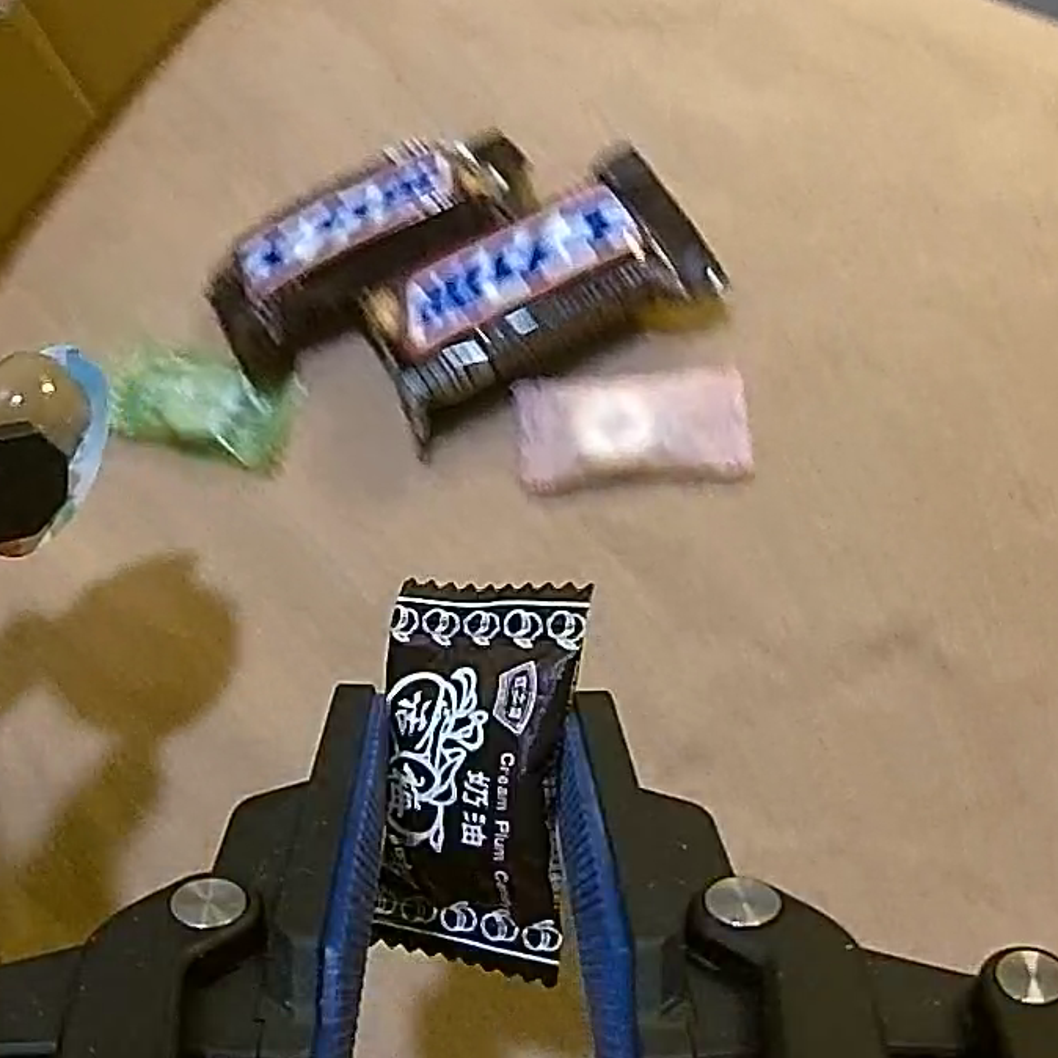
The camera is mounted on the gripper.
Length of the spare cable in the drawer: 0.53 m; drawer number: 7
Where along the depth axis is the pink sweet at (636, 426), counting from the camera? Tell me briefly. Answer: Approximately 196 mm.
What is the length of the pink sweet at (636, 426) at its widest or tallest, whichever is longer? Tell me briefly. Answer: I'd put the pink sweet at (636, 426) at 48 mm.
How wide must the gripper open to fit around the pink sweet at (636, 426)? Tell me briefly. Answer: roughly 22 mm
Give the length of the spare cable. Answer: 0.53 m
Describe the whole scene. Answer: A gripper with blue-lined jaws holds a black wrapped sweet with white printing over a tan surface. Beyond it lie two dark-wrapped chocolate bars, a green-wrapped sweet and a pink-wrapped one, all somewhat blurred. A shiny rounded object with black and pale blue parts is cut off at the left edge, and a shadow falls below it.
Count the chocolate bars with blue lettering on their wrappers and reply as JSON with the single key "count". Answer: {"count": 2}
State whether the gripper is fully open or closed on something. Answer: Closed on something
